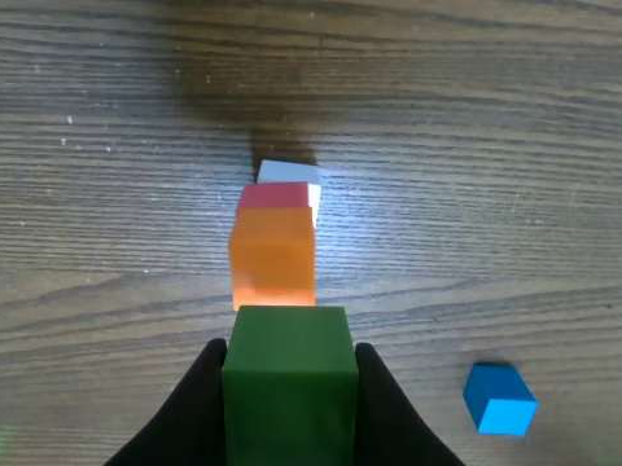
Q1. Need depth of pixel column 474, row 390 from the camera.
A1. Around 245 millimetres

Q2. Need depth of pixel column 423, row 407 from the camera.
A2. Around 263 millimetres

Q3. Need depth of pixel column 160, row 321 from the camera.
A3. Around 229 millimetres

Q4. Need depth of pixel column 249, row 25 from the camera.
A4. Around 169 millimetres

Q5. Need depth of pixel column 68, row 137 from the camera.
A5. Around 184 millimetres

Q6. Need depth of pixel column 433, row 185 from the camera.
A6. Around 201 millimetres

